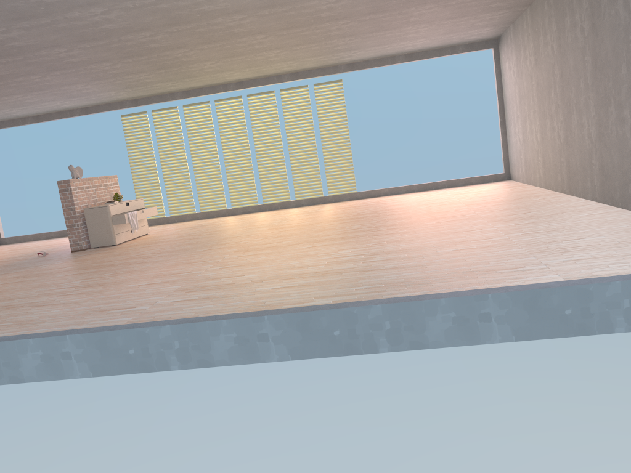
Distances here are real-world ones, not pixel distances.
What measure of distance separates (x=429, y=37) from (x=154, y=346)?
7286 millimetres

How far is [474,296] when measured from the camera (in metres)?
2.49

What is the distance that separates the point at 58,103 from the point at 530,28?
26.0ft

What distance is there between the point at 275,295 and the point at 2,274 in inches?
185

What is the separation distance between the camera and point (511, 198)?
7148mm

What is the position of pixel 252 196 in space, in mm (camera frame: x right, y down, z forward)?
(-1208, -780, 10558)

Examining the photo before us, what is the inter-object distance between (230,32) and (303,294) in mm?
4185

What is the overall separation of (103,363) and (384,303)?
1.47m

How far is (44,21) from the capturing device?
5.12 metres

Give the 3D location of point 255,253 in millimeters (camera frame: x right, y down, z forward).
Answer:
(-607, 171, 5519)

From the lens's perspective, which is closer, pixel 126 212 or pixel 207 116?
pixel 126 212

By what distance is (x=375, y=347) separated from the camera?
8.51 feet

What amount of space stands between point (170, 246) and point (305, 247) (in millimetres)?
2475

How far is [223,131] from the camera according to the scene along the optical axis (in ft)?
34.3

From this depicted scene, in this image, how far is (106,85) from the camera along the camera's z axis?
345 inches

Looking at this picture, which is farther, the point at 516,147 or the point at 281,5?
the point at 516,147

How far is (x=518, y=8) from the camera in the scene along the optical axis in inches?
290

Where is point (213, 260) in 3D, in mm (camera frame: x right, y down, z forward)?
(-1012, 242, 5424)

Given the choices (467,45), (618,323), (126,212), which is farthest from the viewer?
(467,45)

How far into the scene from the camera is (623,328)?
7.96ft

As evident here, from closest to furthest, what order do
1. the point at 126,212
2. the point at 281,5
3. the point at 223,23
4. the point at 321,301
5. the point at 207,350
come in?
1. the point at 207,350
2. the point at 321,301
3. the point at 281,5
4. the point at 223,23
5. the point at 126,212

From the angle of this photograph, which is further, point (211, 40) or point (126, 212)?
point (126, 212)

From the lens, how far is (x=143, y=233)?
9004 millimetres
